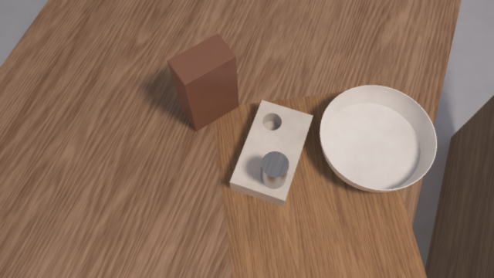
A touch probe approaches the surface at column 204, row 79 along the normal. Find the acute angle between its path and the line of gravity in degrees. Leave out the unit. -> 90
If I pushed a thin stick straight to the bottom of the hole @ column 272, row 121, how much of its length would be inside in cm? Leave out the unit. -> 2.3
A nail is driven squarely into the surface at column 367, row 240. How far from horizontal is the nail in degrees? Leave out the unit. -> 90
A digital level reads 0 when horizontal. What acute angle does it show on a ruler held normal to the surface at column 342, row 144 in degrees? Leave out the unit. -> 90
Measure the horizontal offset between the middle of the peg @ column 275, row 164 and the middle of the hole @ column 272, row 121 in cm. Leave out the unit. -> 7.5
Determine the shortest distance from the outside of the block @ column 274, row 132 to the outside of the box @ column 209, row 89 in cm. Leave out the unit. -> 3.1
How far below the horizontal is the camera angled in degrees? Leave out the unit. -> 66
